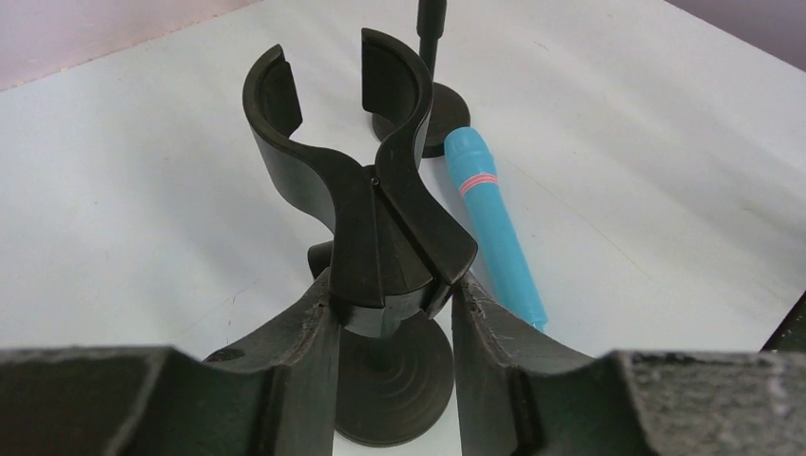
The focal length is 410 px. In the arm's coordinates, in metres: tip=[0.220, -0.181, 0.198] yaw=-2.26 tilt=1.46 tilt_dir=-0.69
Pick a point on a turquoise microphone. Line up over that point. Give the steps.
Turquoise microphone: at (471, 163)
Going straight down, the gripper lands at: (401, 280)
Gap right in the picture ≈ 0.066 m
Gap up in the picture ≈ 0.193 m
Picture right, in the arm's axes = (cos(yaw), sin(yaw)) = (cos(-2.26), sin(-2.26)) = (-0.636, -0.772)
Picture up, in the arm's axes = (-sin(yaw), cos(yaw)) = (0.772, -0.636)
Move = gap right · picture right + gap up · picture up = 0.066 · (-0.636, -0.772) + 0.193 · (0.772, -0.636) = (0.107, -0.174) m
Target = tip + move = (0.220, -0.181) + (0.107, -0.174) = (0.327, -0.355) m
Length of the move = √(0.107² + (-0.174)²) = 0.204 m
Already lined up (within 0.02 m)? 0.204 ≥ 0.02, so no
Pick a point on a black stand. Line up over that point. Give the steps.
Black stand: at (449, 113)
Going straight down, the gripper lands at: (401, 280)
Gap right in the picture ≈ 0.053 m
Gap up in the picture ≈ 0.286 m
Picture right, in the arm's axes = (cos(yaw), sin(yaw)) = (cos(-2.26), sin(-2.26)) = (-0.636, -0.772)
Picture up, in the arm's axes = (-sin(yaw), cos(yaw)) = (0.772, -0.636)
Move = gap right · picture right + gap up · picture up = 0.053 · (-0.636, -0.772) + 0.286 · (0.772, -0.636) = (0.187, -0.223) m
Target = tip + move = (0.220, -0.181) + (0.187, -0.223) = (0.407, -0.404) m
Length of the move = √(0.187² + (-0.223)²) = 0.291 m
Already lined up (within 0.02 m)? 0.291 ≥ 0.02, so no
